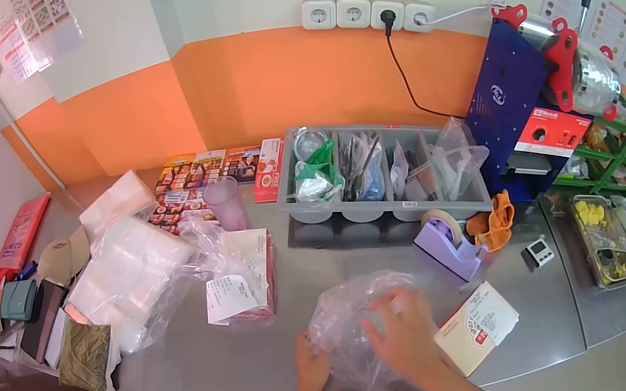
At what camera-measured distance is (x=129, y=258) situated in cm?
68.2

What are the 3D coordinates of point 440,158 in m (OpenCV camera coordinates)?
(0.339, -0.107, 0.771)

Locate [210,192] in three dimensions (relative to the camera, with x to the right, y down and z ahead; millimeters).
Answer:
(-227, -11, 651)

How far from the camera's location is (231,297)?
55.2 centimetres

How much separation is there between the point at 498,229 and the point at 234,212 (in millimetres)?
645

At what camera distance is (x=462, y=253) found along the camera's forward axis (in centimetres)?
60.3

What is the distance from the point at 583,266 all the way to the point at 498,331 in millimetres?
463

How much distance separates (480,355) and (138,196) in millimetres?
939

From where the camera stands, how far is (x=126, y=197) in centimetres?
78.8

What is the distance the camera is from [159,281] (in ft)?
2.133

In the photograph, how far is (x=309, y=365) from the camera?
1.422 feet

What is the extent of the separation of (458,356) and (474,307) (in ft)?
0.344

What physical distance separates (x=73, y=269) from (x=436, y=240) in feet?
3.278

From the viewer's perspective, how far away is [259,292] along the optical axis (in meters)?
0.574

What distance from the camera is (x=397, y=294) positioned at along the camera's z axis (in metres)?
0.367

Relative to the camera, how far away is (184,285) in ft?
2.159

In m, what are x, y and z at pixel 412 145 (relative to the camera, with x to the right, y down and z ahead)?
(0.275, -0.147, 0.819)
